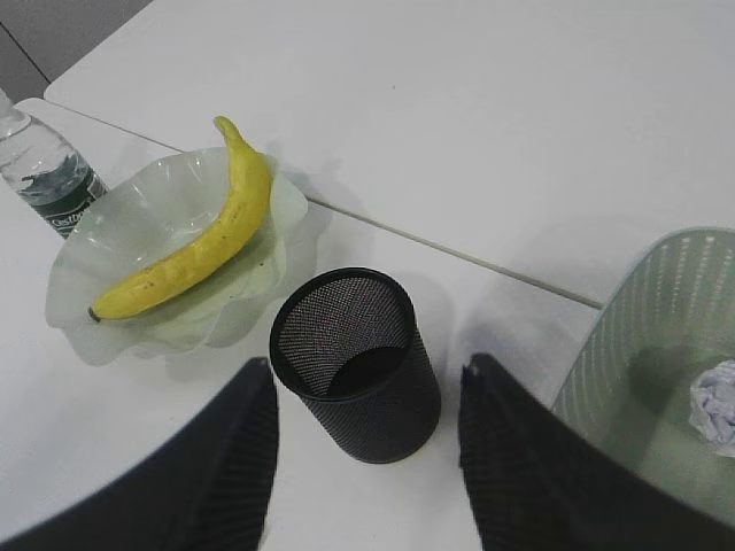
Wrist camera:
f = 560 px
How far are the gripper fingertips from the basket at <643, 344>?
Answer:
290 millimeters
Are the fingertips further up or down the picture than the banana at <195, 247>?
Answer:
down
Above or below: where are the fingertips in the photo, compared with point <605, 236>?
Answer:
below
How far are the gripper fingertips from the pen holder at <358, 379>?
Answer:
282 millimeters
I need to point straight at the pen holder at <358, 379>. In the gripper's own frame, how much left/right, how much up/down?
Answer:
left 1 millimeter, then down 171 millimeters
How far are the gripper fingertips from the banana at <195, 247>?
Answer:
379 millimeters
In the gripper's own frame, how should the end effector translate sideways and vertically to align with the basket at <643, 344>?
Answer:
right 176 millimeters, then down 124 millimeters
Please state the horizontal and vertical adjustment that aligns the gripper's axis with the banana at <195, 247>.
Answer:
left 135 millimeters, then down 116 millimeters
